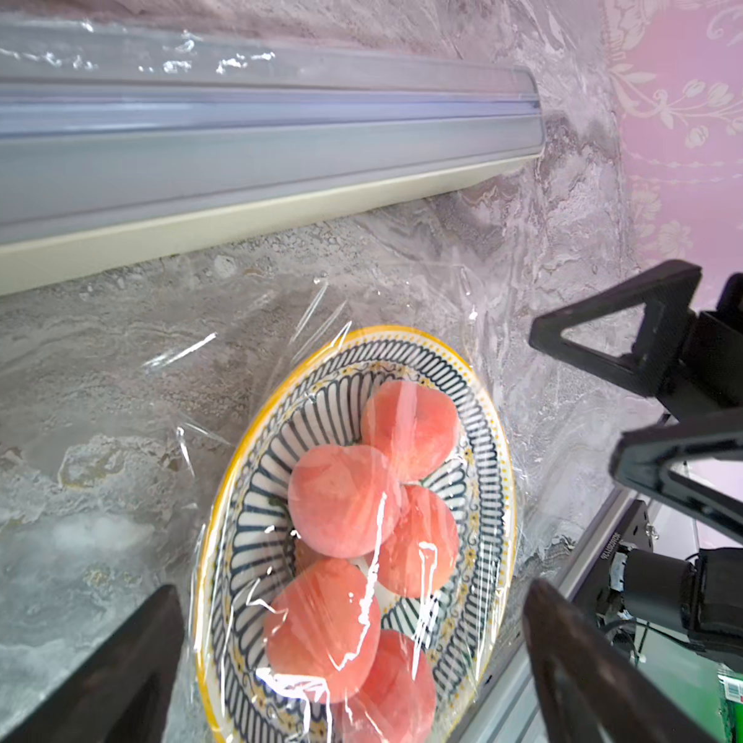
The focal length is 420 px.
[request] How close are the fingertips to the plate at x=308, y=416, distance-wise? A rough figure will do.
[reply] The fingertips are 0.11 m from the plate at x=308, y=416.
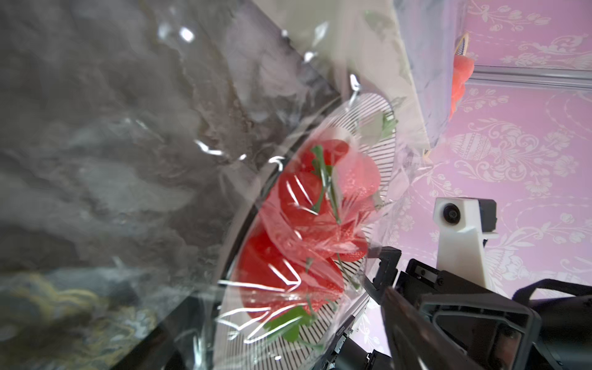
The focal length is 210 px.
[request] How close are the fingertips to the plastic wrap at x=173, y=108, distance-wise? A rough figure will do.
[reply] The fingertips are 0.09 m from the plastic wrap at x=173, y=108.
